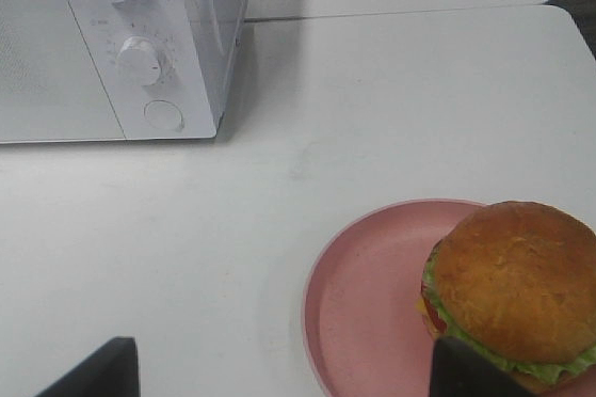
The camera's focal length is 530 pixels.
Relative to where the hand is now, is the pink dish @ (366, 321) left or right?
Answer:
right
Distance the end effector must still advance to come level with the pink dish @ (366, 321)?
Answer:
around 23.6 cm
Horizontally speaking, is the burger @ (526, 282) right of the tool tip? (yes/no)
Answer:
yes
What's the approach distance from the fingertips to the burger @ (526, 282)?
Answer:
around 16.1 cm
